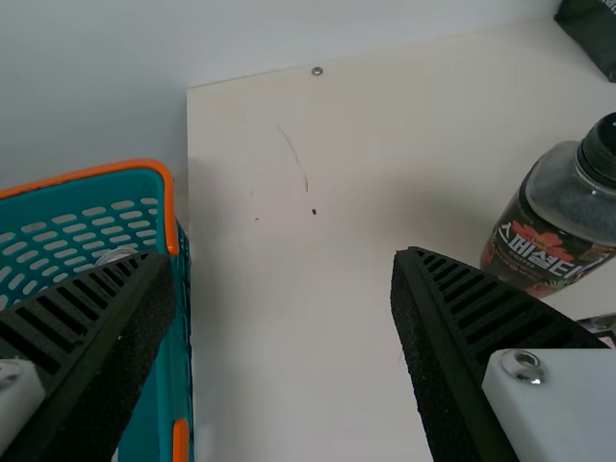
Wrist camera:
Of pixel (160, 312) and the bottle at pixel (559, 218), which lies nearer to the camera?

Pixel (160, 312) is closer.

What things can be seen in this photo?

A teal basket with an orange rim, a dark-capped bottle with a printed label, a dark object in the top corner and the gripper's two ridged black fingers are on or above a pale tabletop.

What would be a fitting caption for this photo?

Gripper reaching over a pale table

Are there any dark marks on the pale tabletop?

Yes, a few small ones.

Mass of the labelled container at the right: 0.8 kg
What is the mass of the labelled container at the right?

0.8 kg

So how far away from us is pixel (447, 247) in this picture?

Roughly 345 mm from the viewpoint.

